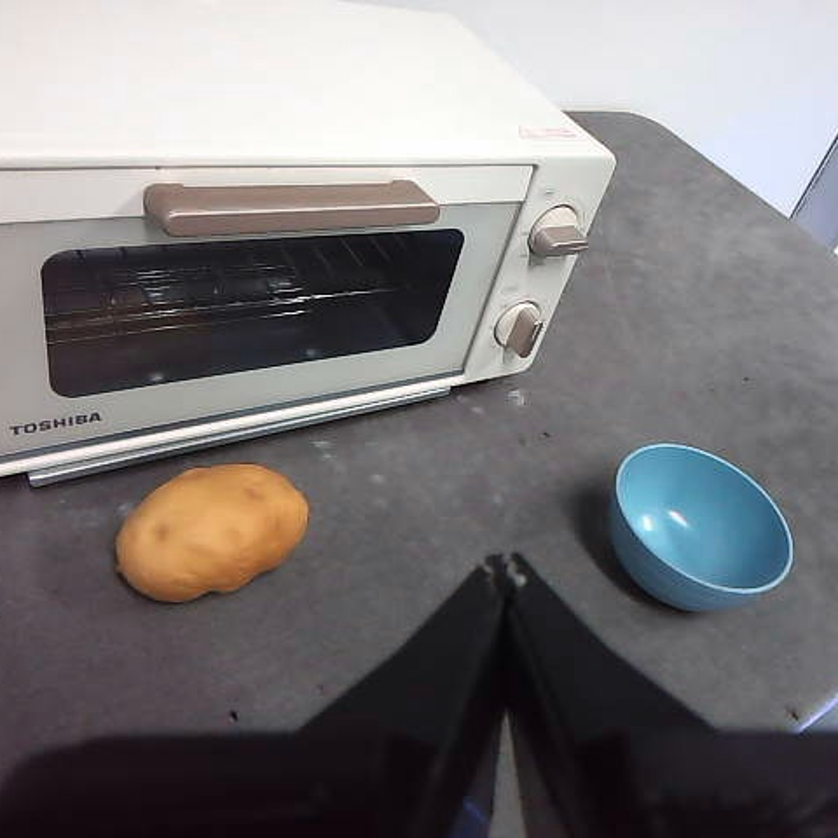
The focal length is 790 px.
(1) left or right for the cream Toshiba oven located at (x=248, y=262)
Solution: It's left for the cream Toshiba oven located at (x=248, y=262).
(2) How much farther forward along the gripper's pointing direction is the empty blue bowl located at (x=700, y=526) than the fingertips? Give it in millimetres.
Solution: The empty blue bowl located at (x=700, y=526) is 384 millimetres ahead.
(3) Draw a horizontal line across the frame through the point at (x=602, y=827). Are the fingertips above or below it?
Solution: The fingertips appear above the point at (x=602, y=827) in the frame.
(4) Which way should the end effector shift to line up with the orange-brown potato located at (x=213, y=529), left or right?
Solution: Left, as far as I can tell.
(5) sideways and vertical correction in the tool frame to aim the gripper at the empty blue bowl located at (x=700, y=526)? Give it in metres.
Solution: The alignment correction needed for the empty blue bowl located at (x=700, y=526) in the gripper's own frame is 0.136 metres right and 0.191 metres down.
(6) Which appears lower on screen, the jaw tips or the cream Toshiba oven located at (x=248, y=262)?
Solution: The jaw tips are lower in the photo.
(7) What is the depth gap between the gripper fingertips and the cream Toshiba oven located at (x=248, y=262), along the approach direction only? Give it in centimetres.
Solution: 30.0 centimetres ahead.
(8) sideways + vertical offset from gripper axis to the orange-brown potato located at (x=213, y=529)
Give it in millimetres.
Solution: In the end effector's frame, pointing the fingers straight at the orange-brown potato located at (x=213, y=529) calls for a shift of 143 millimetres left and 116 millimetres down.
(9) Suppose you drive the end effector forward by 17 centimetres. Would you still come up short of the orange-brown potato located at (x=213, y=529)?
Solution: yes
